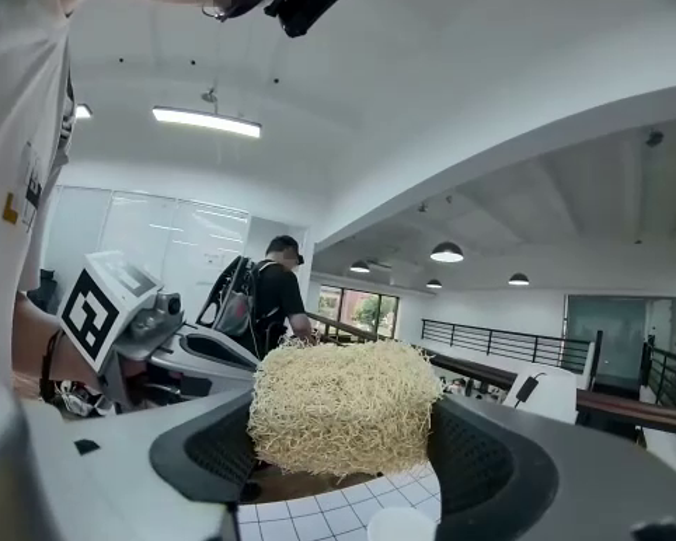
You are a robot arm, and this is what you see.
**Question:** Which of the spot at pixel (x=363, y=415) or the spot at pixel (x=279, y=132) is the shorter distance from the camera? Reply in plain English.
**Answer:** Pretty sure it's the spot at pixel (x=363, y=415).

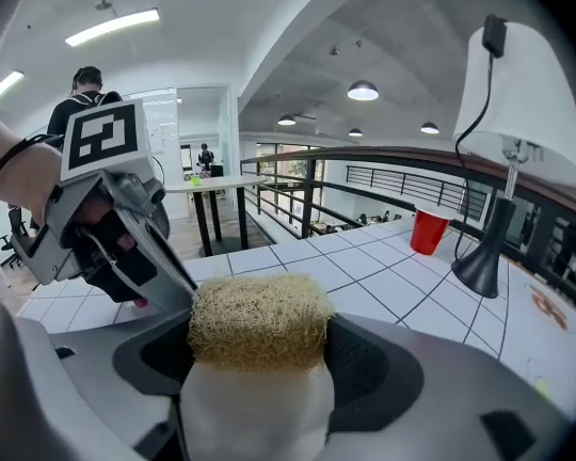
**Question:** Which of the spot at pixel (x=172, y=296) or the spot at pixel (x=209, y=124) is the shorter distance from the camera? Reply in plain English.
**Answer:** Pretty sure it's the spot at pixel (x=172, y=296).

